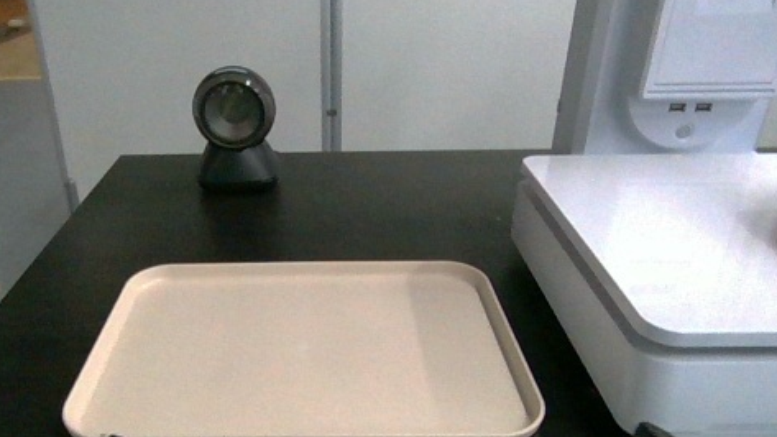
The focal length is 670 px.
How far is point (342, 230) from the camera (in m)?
0.659
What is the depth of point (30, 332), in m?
0.516
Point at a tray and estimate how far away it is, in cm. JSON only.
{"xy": [360, 352], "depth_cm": 47.9}
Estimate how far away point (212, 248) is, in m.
0.632
